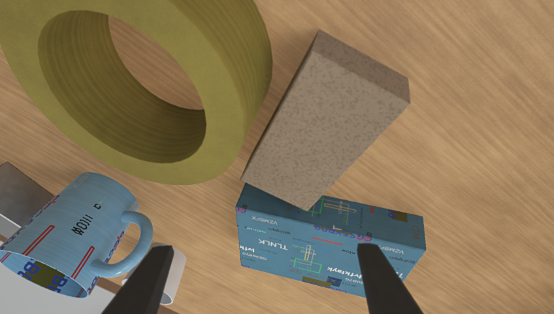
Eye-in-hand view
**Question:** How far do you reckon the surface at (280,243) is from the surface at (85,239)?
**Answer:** about 149 mm

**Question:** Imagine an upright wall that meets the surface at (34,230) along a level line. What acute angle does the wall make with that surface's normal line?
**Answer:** about 86°

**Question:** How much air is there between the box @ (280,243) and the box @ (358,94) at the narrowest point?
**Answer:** about 7 mm

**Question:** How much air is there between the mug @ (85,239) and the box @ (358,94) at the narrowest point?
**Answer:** about 110 mm

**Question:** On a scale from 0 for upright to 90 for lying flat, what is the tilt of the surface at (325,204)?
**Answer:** about 0°

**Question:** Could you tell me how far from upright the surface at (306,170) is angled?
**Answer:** about 90°

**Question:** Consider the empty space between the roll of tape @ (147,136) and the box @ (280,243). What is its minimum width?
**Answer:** about 45 mm

